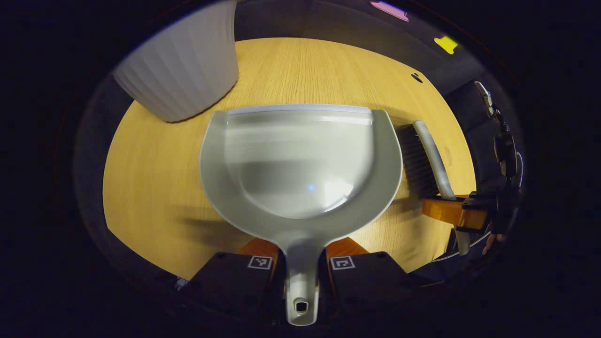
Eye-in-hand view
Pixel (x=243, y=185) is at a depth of 136 millimeters.
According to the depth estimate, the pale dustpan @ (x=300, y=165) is 140 millimeters from the camera.
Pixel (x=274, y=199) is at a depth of 135 millimeters.
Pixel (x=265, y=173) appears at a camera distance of 139 millimeters.
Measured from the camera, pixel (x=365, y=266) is 61 millimeters away.
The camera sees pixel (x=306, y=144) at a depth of 142 millimeters.
